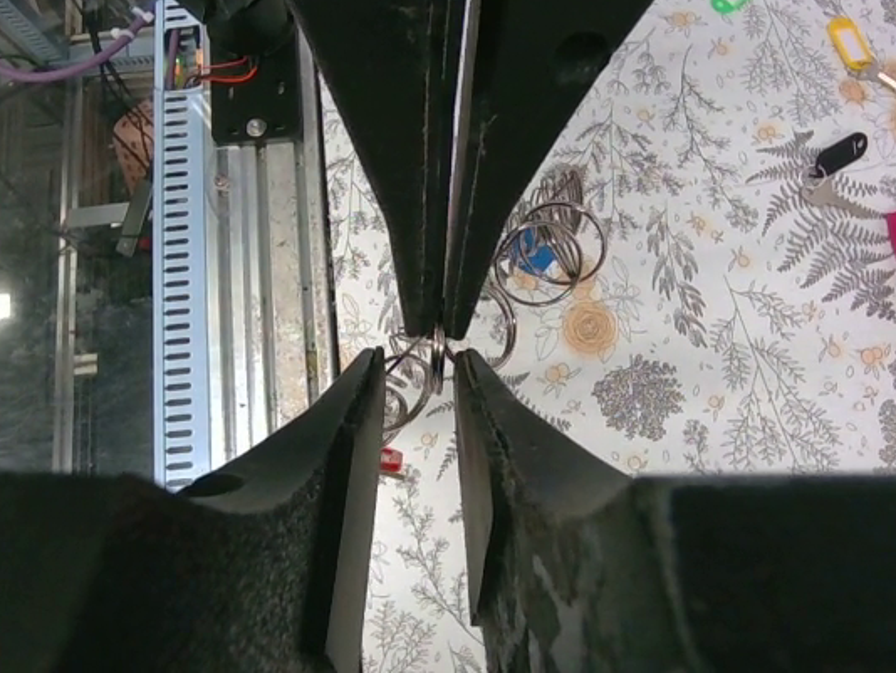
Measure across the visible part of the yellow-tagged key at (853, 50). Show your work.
Real size ≈ 4.7 cm
Edge pixels: (837, 18), (862, 68)
Size in pixels = √((862 − 837)² + (68 − 18)²) = 56 px
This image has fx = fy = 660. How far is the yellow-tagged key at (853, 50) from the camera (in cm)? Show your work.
Distance = focal length × real size / size in pixels = 660 × 4.7 / 56 = 55.4 cm
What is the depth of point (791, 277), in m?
0.481
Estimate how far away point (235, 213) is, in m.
0.500
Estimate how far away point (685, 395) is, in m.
0.462
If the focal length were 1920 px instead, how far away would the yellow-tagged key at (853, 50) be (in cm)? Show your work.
Distance = focal length × real size / size in pixels = 1920 × 4.7 / 56 = 161.1 cm
